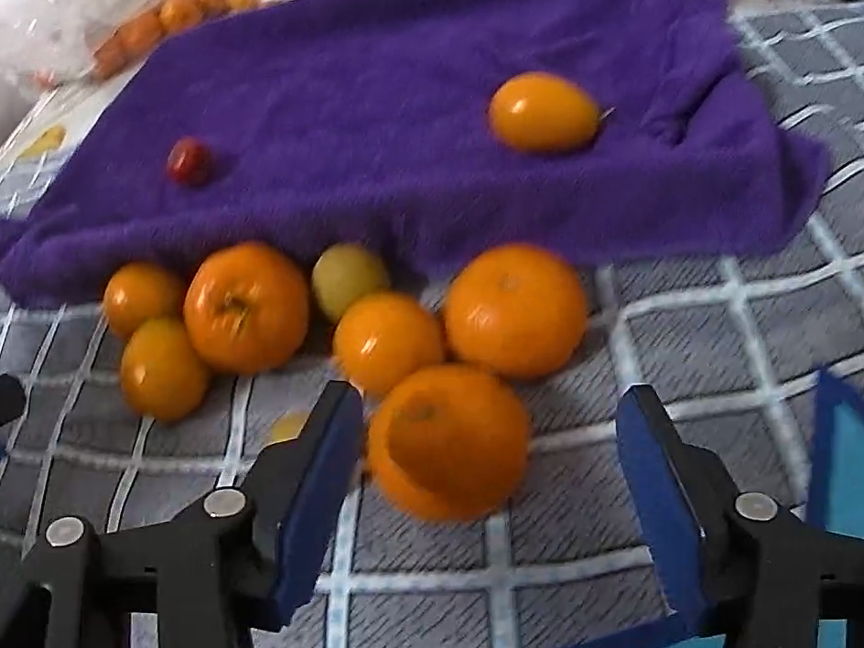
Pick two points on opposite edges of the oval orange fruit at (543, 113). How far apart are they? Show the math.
Actual size ≈ 4.4 cm
Endpoints: (489, 113), (601, 113)
Size in the image = 601 - 489 = 112 px
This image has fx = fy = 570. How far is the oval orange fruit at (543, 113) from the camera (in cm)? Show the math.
Depth = focal length · actual size / size in the image = 570 · 4.4 / 112 = 22.4 cm
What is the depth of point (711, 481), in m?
0.079
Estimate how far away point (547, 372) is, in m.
0.161
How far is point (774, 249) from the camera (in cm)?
17.8
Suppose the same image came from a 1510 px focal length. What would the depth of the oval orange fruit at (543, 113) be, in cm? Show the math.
Depth = focal length · actual size / size in the image = 1510 · 4.4 / 112 = 59.3 cm
